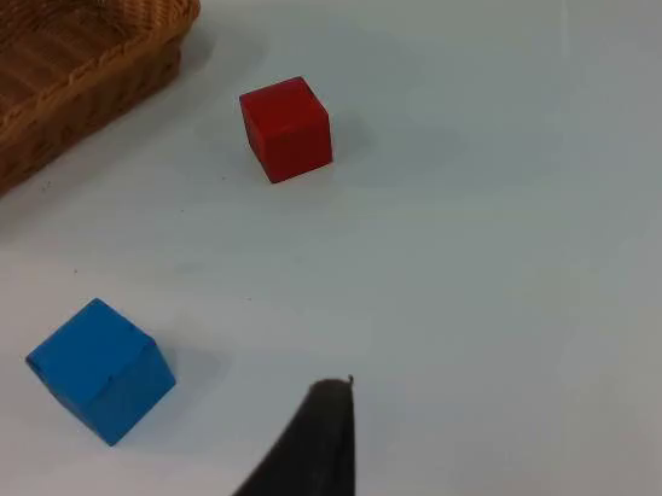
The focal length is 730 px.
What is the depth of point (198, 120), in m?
0.584
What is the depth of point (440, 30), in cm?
65.3
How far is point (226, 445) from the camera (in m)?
0.408
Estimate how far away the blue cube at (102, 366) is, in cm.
40.5
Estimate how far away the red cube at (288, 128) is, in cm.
51.8
